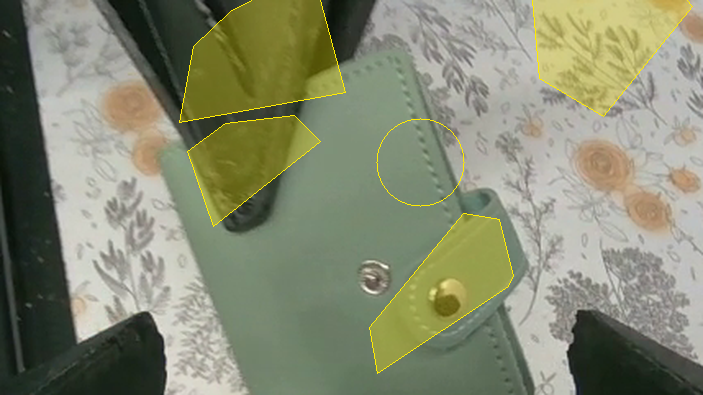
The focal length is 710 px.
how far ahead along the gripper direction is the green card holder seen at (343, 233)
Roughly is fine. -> 4 centimetres
